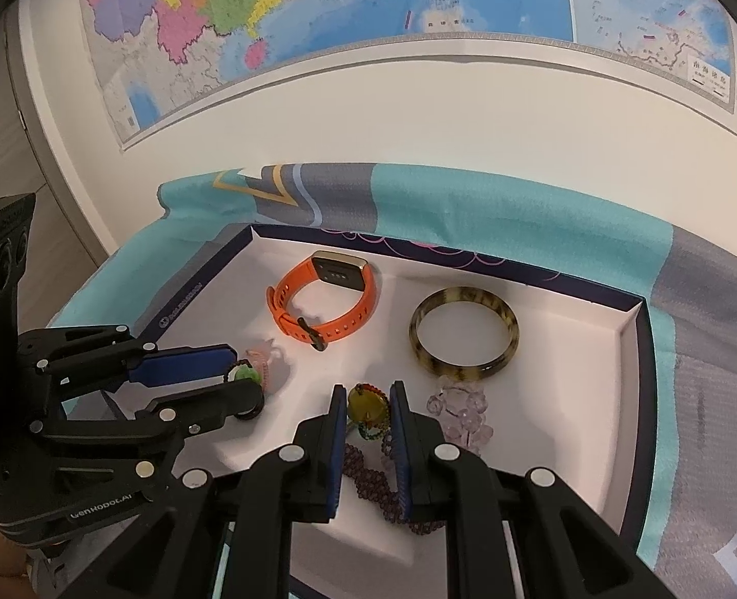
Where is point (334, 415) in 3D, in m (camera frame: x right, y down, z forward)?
(-0.011, 0.037, 0.096)

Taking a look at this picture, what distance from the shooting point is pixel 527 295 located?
169mm

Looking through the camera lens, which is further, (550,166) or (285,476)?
(550,166)

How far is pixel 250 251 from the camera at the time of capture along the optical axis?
26.1 cm

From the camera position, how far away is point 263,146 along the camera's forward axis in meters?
0.317

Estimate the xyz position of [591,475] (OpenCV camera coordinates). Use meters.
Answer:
(0.105, 0.080, 0.101)

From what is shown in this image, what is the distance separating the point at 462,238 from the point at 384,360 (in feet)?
0.443

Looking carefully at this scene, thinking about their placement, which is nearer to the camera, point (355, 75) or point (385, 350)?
point (385, 350)

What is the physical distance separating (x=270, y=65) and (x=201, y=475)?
1.078 ft

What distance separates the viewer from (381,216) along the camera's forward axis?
28.0 cm

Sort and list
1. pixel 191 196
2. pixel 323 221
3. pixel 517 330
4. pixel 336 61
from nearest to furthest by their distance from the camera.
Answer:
pixel 517 330, pixel 336 61, pixel 323 221, pixel 191 196

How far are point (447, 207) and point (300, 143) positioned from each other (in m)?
0.169

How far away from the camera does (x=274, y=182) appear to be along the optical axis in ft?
1.036

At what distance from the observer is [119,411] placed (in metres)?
0.147

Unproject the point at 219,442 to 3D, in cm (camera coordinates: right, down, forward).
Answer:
(-8.5, 8.0, 14.9)

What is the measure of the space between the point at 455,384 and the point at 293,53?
0.299m

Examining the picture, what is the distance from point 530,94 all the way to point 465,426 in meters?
0.215

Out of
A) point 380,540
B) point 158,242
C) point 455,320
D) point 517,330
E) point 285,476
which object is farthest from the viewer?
point 158,242

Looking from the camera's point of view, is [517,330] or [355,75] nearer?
[517,330]

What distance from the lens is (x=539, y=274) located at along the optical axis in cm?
15.9

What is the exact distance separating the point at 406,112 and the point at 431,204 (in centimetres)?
8.1

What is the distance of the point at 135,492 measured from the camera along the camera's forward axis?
0.220 feet

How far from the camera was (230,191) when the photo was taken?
36.2 centimetres
